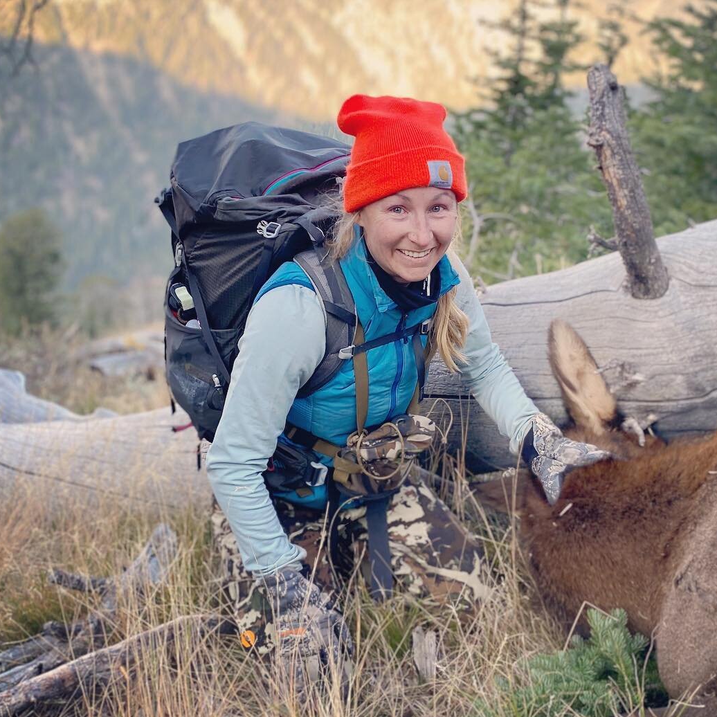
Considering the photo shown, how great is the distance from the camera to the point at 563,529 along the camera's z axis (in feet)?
9.98

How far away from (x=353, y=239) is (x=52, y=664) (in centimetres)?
189

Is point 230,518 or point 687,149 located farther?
point 687,149

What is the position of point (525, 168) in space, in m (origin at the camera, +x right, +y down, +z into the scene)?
(1.67, -1.90, 8.15)

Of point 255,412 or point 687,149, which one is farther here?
point 687,149

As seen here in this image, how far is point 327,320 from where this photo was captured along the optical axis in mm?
2735

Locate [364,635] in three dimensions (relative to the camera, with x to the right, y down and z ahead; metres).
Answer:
(0.02, 1.07, 3.19)

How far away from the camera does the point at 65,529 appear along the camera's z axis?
4163 mm

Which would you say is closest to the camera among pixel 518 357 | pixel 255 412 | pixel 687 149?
pixel 255 412

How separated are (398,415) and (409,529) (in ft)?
1.88

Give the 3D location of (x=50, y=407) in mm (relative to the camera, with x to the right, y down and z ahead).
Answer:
(-1999, 316, 5480)

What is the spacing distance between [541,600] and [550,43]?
35.3 ft

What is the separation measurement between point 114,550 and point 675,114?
26.3 ft

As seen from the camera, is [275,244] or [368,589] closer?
[275,244]

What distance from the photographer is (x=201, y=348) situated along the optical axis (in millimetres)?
3066

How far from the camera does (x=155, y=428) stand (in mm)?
4781

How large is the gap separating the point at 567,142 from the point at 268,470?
8676mm

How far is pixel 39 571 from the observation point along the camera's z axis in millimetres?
3667

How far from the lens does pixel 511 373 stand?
11.0 ft

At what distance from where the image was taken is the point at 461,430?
3.87 meters

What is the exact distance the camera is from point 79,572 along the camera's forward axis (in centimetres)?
368

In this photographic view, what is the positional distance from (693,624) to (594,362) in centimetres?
136

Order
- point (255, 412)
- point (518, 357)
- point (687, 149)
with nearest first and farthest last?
point (255, 412) < point (518, 357) < point (687, 149)
